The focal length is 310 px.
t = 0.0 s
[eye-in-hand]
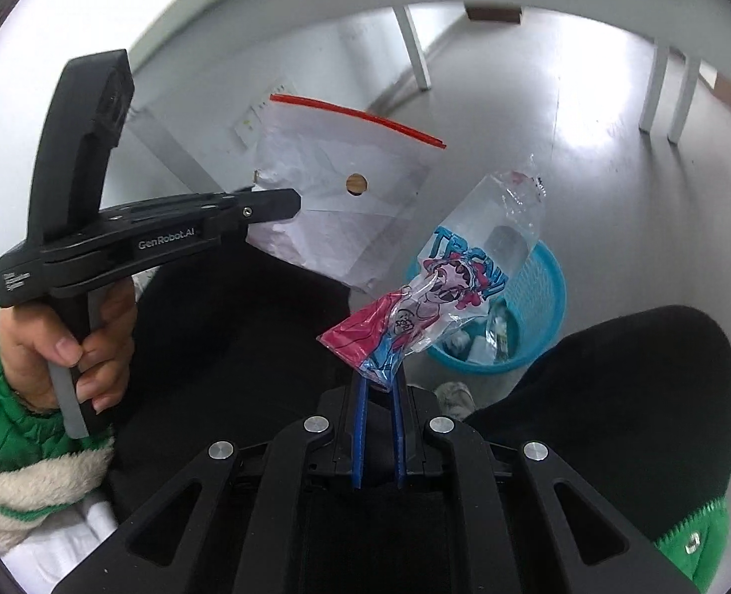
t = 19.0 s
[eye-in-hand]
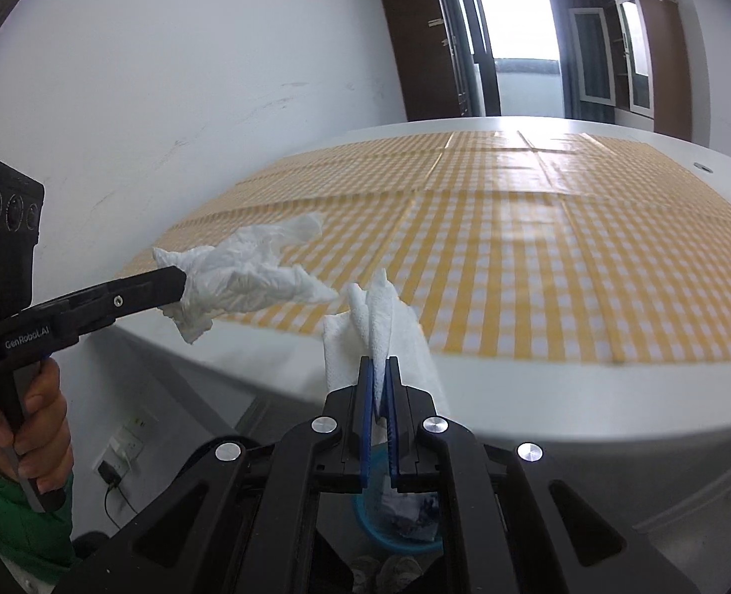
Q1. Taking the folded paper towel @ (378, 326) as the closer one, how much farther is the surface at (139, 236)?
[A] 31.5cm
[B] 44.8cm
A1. [B]

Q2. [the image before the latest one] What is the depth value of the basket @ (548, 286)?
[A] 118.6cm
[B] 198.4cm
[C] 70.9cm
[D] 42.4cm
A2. [D]

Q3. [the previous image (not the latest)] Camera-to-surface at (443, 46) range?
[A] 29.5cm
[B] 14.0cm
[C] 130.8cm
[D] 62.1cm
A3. [C]

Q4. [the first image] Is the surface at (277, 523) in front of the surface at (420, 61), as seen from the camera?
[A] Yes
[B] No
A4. [A]

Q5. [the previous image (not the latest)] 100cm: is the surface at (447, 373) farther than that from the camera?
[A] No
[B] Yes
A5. [A]

